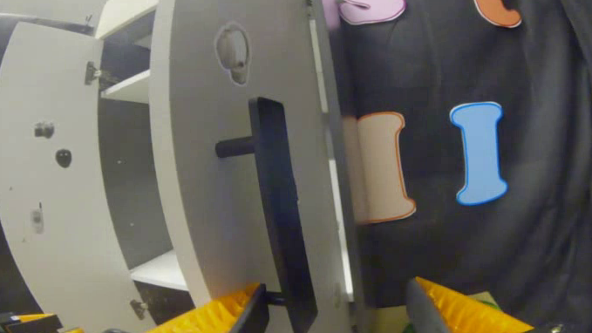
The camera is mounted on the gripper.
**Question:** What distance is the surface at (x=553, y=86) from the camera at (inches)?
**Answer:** 18.5 inches

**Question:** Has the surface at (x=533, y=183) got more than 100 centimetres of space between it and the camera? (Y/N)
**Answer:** N

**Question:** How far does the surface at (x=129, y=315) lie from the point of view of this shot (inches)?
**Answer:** 18.2 inches

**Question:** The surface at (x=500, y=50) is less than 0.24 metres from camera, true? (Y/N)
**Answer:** N

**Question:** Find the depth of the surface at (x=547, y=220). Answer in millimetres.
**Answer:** 507 millimetres

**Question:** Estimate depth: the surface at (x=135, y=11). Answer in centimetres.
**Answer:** 43.3 centimetres

